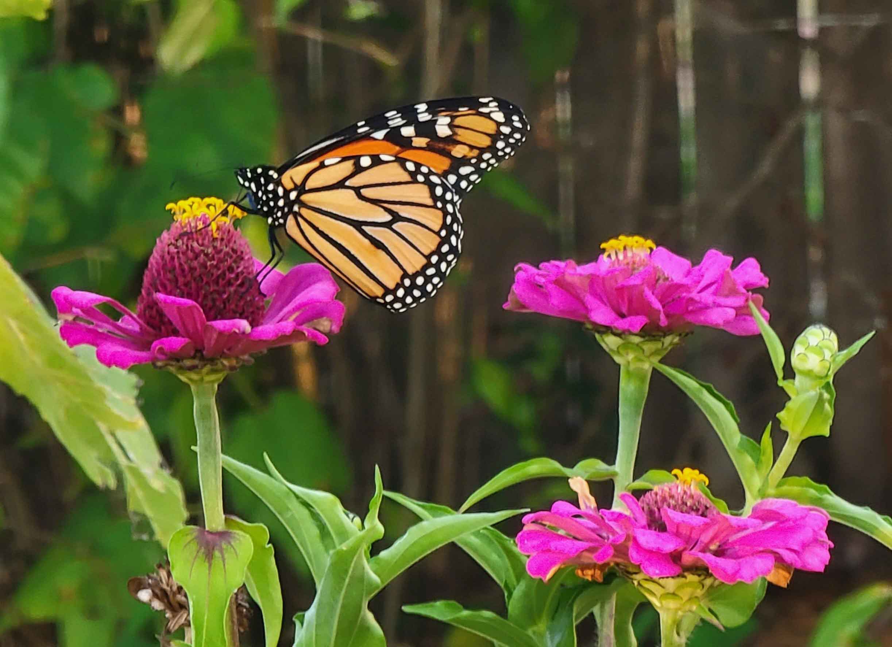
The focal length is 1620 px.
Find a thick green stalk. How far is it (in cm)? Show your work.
Position in the image: (209, 453)
Opposite edges: (203, 383), (214, 529)
Size in the image = sqrt((214 - 203)^2 + (529 - 383)^2) = 146 px
Actual size ≈ 2.7 cm
Distance from the camera = focal length * actual size / size in the image = 1620 * 2.7 / 146 = 30.0 cm
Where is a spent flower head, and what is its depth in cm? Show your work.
Position in the image: (203, 303)
Opposite edges: (61, 319), (336, 287)
Size in the image = sqrt((336 - 61)^2 + (319 - 287)^2) = 277 px
Actual size ≈ 5.3 cm
Distance from the camera = focal length * actual size / size in the image = 1620 * 5.3 / 277 = 31.0 cm
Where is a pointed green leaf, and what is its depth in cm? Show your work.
Position in the image: (539, 472)
Opposite edges: (462, 504), (610, 467)
Size in the image = sqrt((610 - 462)^2 + (504 - 467)^2) = 153 px
Actual size ≈ 3.0 cm
Distance from the camera = focal length * actual size / size in the image = 1620 * 3.0 / 153 = 31.8 cm
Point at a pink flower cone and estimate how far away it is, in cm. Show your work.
Position in the image: (677, 535)
Opposite edges: (519, 535), (832, 543)
Size in the image = sqrt((832 - 519)^2 + (543 - 535)^2) = 313 px
Actual size ≈ 5.6 cm
Distance from the camera = focal length * actual size / size in the image = 1620 * 5.6 / 313 = 29.0 cm
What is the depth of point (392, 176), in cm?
43.3
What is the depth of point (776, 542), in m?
0.284
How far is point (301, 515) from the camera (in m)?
0.311
